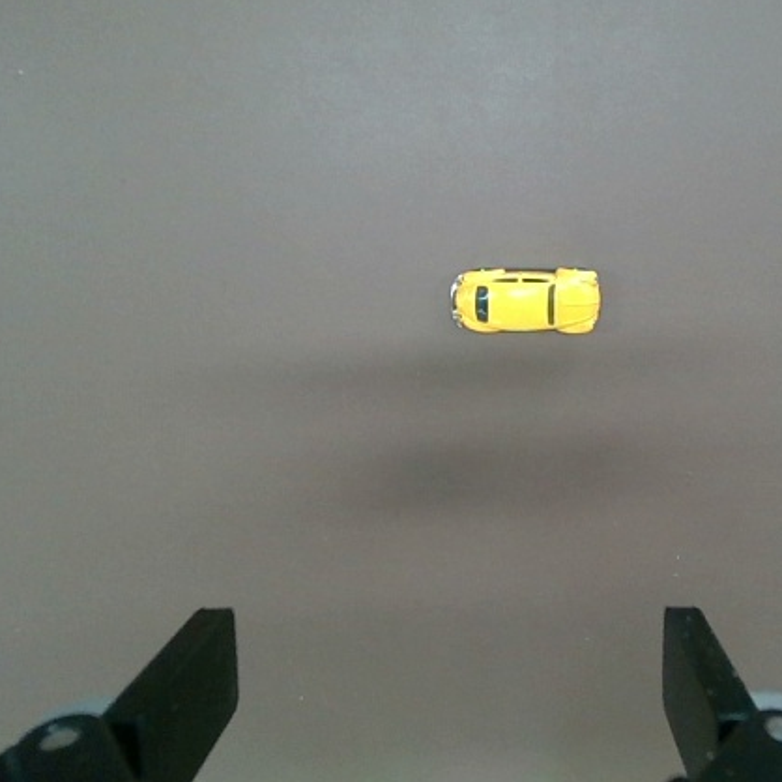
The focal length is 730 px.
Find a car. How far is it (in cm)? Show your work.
Position in the image: (524, 300)
Opposite edges: (451, 301), (601, 301)
Apparent span = 601 - 451 = 150 px
True span ≈ 11.0 cm
Distance from the camera = focal length × true span / apparent span = 730 × 11.0 / 150 = 53.5 cm
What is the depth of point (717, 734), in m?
0.11
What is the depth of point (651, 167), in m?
0.53
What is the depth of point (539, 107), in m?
0.52
